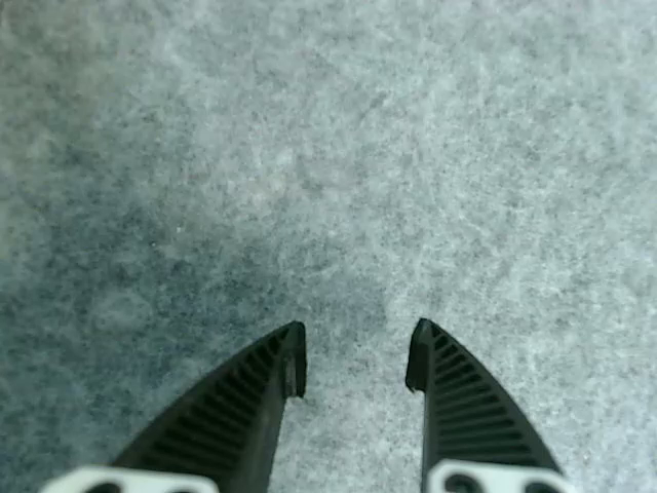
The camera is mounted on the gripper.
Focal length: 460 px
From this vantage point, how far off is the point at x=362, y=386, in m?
0.137 meters
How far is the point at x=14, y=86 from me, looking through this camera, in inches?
5.2 inches
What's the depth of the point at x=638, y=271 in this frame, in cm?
15.5 centimeters
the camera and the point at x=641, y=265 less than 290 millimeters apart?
Yes
